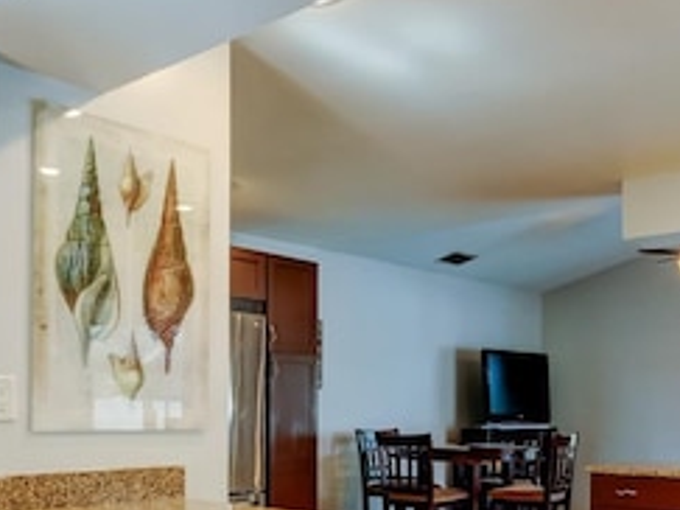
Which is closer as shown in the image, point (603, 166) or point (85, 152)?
point (85, 152)

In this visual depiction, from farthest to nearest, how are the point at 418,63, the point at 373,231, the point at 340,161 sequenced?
1. the point at 373,231
2. the point at 340,161
3. the point at 418,63

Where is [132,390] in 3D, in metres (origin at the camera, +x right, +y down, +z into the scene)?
(-0.57, 0.38, 2.33)

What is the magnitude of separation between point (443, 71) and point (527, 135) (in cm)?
87

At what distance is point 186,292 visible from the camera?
2.50 metres

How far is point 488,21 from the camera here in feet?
10.3

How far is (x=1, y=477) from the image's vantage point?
2.01 m

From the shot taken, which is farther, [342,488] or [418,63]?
[342,488]

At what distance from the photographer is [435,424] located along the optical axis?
25.4 feet

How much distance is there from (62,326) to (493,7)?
1784 millimetres

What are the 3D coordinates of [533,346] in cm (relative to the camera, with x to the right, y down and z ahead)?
(200, 98, 894)

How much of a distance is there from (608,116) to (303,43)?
1501 mm

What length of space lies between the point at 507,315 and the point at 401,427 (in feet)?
6.36

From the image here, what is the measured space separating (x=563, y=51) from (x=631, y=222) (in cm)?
194

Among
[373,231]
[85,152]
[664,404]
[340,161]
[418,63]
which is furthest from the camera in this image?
[664,404]

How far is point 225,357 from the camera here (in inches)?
103

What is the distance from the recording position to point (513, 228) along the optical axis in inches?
255

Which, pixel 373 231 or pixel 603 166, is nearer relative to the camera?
pixel 603 166

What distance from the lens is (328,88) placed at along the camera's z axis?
3713 millimetres

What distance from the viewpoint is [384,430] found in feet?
23.4

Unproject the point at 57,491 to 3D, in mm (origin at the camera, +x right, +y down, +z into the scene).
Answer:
(-722, 606, 2121)

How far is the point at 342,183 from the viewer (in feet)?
16.4

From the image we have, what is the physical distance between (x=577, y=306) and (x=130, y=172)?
7.12 m
